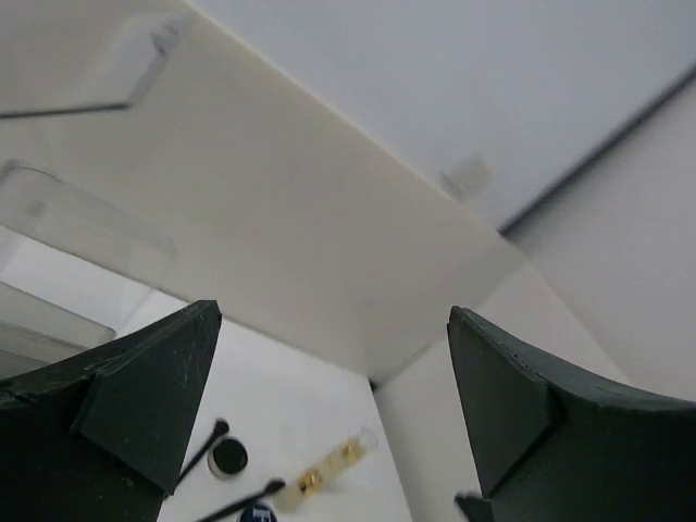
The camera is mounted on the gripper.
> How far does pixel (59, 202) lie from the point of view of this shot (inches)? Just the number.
28
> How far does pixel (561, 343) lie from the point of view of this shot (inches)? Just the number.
36
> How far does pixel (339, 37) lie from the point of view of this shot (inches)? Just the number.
25
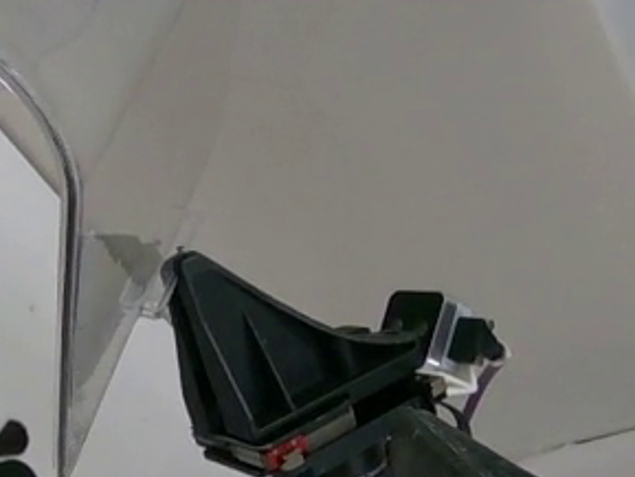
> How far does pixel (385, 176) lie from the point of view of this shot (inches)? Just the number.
33
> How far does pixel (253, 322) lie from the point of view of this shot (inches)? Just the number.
14
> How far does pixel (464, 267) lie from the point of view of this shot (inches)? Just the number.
35
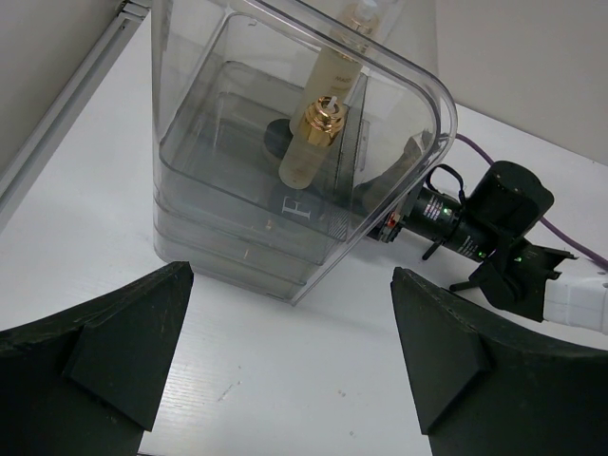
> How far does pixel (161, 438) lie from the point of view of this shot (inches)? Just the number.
13
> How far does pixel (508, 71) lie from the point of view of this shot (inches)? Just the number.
28
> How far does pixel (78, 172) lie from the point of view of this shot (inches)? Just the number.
17
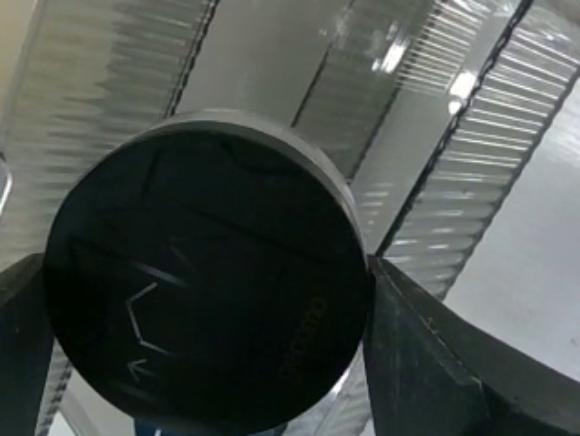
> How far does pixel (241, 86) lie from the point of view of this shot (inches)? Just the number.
8
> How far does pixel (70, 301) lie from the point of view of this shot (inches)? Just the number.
5
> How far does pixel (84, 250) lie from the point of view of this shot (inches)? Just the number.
5
